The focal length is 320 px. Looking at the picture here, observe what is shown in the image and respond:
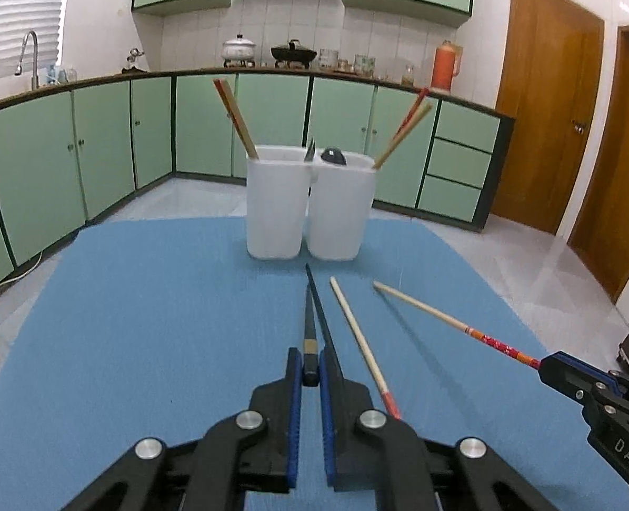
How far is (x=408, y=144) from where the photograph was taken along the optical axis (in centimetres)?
174.2

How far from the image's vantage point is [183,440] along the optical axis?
18.1 cm

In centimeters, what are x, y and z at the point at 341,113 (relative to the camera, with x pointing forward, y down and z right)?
(174.3, -82.1, 15.6)

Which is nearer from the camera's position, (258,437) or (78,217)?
(258,437)

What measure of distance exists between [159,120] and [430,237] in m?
1.96

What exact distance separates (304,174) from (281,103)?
5.497 feet

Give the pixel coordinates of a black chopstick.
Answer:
(309, 327)

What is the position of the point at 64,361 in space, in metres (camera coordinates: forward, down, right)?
(0.212, 0.089, -0.223)

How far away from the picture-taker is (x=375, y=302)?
34.3cm

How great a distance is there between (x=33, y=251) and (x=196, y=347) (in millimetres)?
1413

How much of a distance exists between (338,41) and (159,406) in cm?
245.0

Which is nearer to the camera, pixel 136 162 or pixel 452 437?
pixel 452 437

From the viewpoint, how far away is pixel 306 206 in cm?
37.4

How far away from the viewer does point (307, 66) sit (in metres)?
1.90

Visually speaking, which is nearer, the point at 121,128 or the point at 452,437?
the point at 452,437

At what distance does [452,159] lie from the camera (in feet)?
5.63

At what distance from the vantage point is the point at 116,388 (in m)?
0.20

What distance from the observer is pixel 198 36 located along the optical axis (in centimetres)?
209.5
